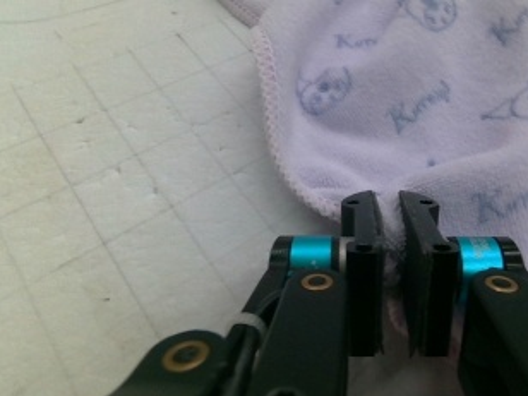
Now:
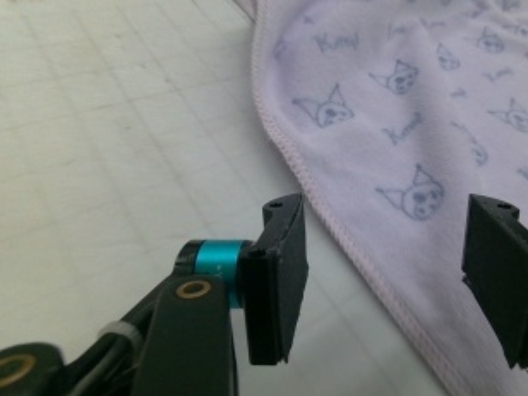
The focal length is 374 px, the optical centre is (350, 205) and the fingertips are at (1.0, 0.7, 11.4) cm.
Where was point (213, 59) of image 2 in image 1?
[217, 135]
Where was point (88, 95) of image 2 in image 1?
[44, 243]
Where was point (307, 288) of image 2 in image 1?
out of view
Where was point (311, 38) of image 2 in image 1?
[351, 72]
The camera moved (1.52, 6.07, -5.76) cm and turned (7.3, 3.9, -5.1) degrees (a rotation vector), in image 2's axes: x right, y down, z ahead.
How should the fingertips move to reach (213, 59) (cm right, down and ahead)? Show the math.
In image 1: (217, 135)
Lens distortion: small
Without the rotation = (217, 135) rotated by (-7.3, -3.9, 5.1) degrees = (195, 169)
Disparity in y = 169 - 59 = 110 px
Pixels from centre = 169 - 205 = -36 px
Depth = (focal length * move down - pixels from centre * move ahead) / disparity = (374 * 6.07 - (-36) * (-5.76)) / 110 = (2270.18 - 207.36) / 110 = 2062.82 / 110 = 18.8 cm
Right of the camera = (x - centre x) * depth / focal length = (213 - 350) * 18.8 / 374 = -6.9 cm
Down from the camera = (y - centre y) * depth / focal length = (59 - 205) * 18.8 / 374 = -7.3 cm
Offset = (right, down, depth) - fingertips = (-6.9, -7.3, 18.8) - (1.0, 0.7, 11.4) = (-7.9, -8.0, 7.4) cm
Would the fingertips close on that exact spot? no
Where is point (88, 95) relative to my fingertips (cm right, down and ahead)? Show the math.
In image 1: (44, 243)
Lens distortion: small
Without the rotation = (44, 243) rotated by (-7.3, -3.9, 5.1) degrees = (-12, 265)
Disparity in y = 265 - 95 = 170 px
Pixels from centre = 265 - 205 = 60 px
Depth = (focal length * move down - pixels from centre * move ahead) / disparity = (374 * 6.07 - 60 * (-5.76)) / 170 = (2270.18 - (-345.6)) / 170 = 2615.78 / 170 = 15.4 cm
Right of the camera = (x - centre x) * depth / focal length = (88 - 350) * 15.4 / 374 = -10.8 cm
Down from the camera = (y - centre y) * depth / focal length = (95 - 205) * 15.4 / 374 = -4.5 cm
Offset = (right, down, depth) - fingertips = (-10.8, -4.5, 15.4) - (1.0, 0.7, 11.4) = (-11.8, -5.2, 4.0) cm
Would the fingertips close on that exact spot? no
